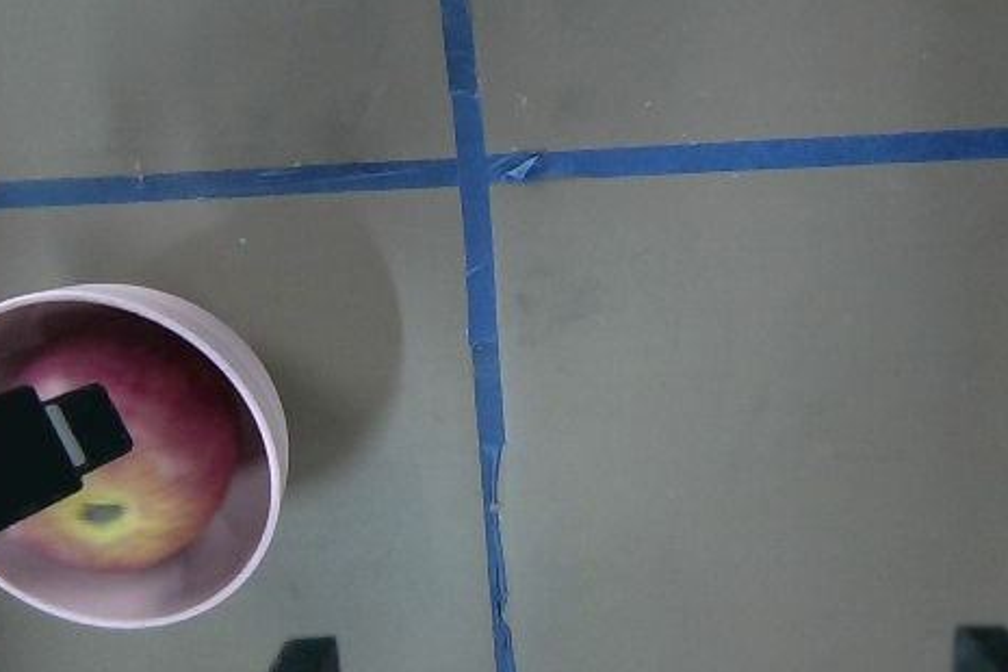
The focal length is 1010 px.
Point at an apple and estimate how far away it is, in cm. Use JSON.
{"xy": [139, 508], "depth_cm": 30.9}
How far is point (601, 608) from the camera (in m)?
0.378
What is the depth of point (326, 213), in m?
0.348
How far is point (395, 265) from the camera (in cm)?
35.1
